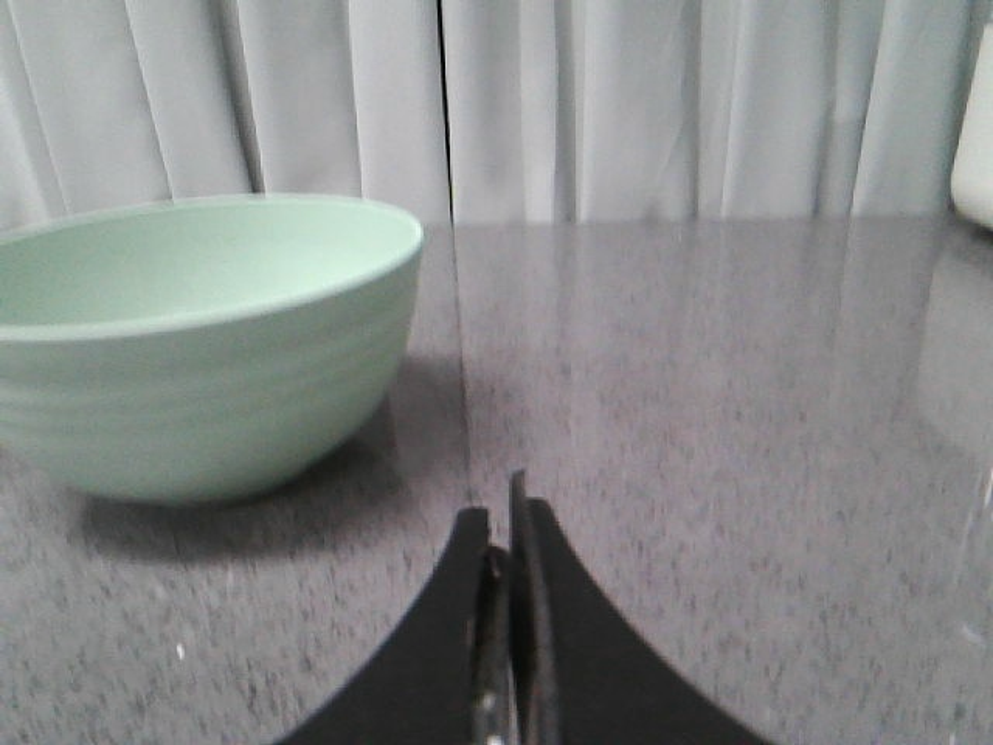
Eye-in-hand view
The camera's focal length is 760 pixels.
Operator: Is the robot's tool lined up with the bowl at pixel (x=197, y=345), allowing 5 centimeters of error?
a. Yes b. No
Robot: b
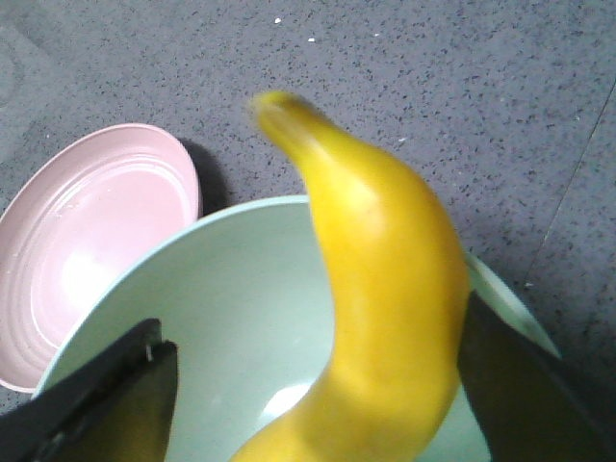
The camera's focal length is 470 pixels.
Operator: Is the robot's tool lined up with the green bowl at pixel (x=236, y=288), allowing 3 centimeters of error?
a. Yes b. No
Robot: b
